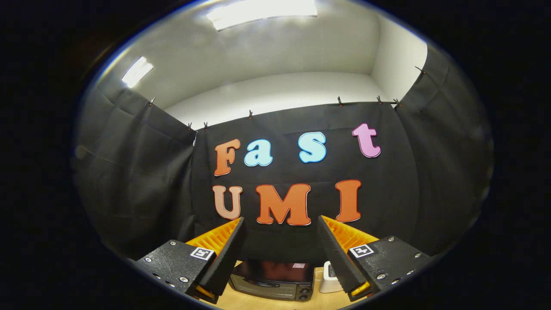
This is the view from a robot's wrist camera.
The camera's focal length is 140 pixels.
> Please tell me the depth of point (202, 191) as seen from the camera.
About 0.981 meters from the camera.
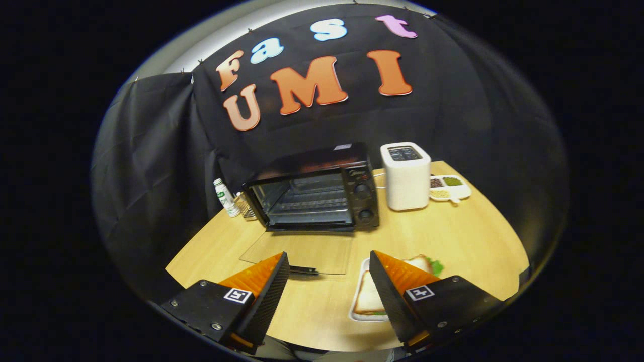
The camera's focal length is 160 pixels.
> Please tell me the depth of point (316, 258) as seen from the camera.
About 0.338 meters from the camera.
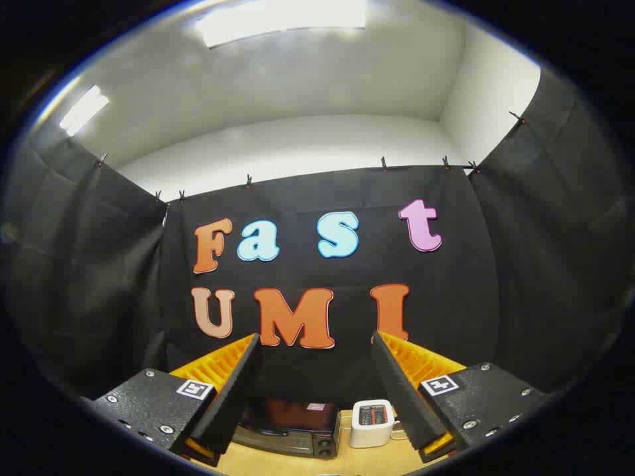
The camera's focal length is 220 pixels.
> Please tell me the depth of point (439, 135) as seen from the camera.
About 1.862 meters from the camera.
